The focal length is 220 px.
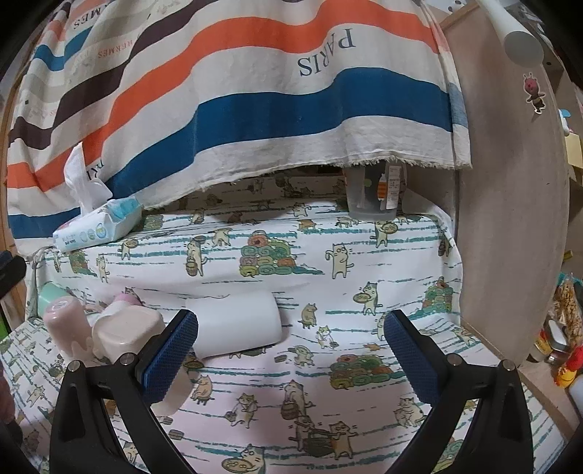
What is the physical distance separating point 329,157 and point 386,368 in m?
0.286

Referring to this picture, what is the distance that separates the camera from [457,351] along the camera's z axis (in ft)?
0.697

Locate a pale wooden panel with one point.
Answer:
(510, 204)

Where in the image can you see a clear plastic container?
(372, 199)

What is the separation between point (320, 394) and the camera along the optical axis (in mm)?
198

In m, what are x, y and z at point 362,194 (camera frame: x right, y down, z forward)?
(0.096, -0.069, 0.285)

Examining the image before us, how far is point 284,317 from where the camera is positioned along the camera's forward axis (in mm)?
326

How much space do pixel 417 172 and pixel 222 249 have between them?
0.381 meters

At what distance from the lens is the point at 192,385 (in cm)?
20.6

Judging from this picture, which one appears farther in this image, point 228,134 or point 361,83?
point 228,134

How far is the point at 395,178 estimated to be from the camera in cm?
27.0

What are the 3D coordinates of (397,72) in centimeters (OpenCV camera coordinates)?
(12.7, -20.7, 18.4)

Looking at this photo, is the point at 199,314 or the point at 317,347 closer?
the point at 199,314

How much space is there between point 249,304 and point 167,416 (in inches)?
6.69

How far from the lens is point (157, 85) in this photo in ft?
0.818

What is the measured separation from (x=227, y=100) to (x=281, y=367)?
0.328 metres

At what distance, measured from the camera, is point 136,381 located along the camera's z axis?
0.054 m

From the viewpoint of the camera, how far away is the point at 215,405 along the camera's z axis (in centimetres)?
18.1

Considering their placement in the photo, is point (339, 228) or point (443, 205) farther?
point (443, 205)
